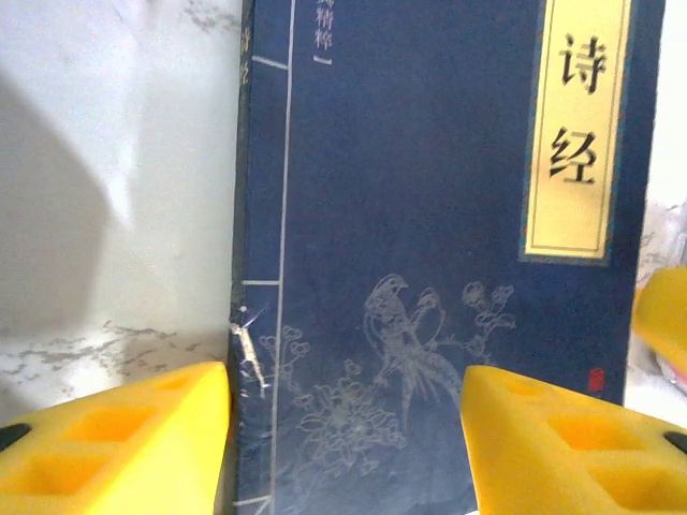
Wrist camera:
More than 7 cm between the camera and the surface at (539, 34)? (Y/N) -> Y
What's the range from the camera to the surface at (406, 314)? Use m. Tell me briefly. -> Seen from the camera, the surface at (406, 314) lies at a depth of 0.11 m.
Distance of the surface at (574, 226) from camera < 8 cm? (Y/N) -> N
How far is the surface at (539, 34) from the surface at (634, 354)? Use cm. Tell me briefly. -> Taking depth into account, the surface at (539, 34) and the surface at (634, 354) are 14 cm apart.
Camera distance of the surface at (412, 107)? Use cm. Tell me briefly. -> Relative to the camera, the surface at (412, 107) sits at a depth of 11 cm.
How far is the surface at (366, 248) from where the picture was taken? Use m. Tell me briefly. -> The distance from the camera to the surface at (366, 248) is 0.10 m.
